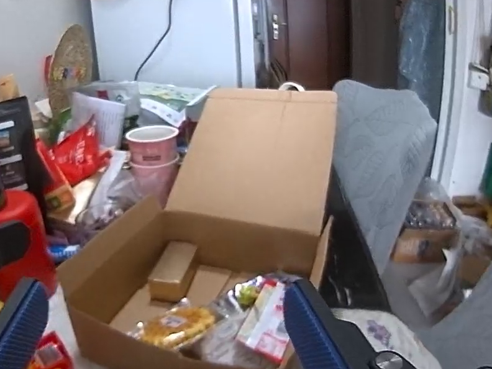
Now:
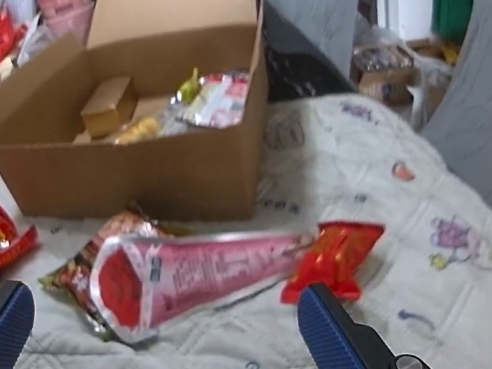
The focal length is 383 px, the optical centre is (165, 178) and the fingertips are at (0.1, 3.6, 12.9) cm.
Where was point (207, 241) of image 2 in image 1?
out of view
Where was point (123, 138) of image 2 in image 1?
[183, 332]
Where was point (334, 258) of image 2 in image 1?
out of view
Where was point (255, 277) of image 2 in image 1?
out of view
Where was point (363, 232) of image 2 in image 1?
out of view
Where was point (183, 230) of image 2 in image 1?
out of view
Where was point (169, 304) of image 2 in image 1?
out of view
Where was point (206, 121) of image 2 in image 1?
[254, 343]
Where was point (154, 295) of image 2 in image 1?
out of view
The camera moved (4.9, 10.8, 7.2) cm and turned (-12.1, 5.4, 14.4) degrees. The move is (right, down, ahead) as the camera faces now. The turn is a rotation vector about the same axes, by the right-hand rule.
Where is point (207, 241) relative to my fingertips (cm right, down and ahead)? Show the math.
Same point in image 1: out of view, so can't triangulate
Depth by eye ~ 25.1 cm
Right of the camera = (x - centre x) * depth / focal length = (207 - 165) * 25.1 / 383 = 2.8 cm
Down from the camera = (y - centre y) * depth / focal length = (241 - 178) * 25.1 / 383 = 4.1 cm
Offset = (right, down, depth) - fingertips = (2.8, 4.1, 25.1) - (0.1, 3.6, 12.9) = (2.7, 0.5, 12.2) cm
Would closing now pinch that exact spot? no
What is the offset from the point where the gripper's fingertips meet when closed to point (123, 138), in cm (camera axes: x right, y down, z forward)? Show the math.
Same point in image 1: (183, 332)
Lens distortion: too large to triangulate
Depth by eye ~ 33.6 cm
Right of the camera = (x - centre x) * depth / focal length = (123 - 165) * 33.6 / 383 = -3.7 cm
Down from the camera = (y - centre y) * depth / focal length = (138 - 178) * 33.6 / 383 = -3.5 cm
Offset = (right, down, depth) - fingertips = (-3.7, -3.5, 33.6) - (0.1, 3.6, 12.9) = (-3.8, -7.1, 20.7) cm
Would closing now pinch that exact spot? no
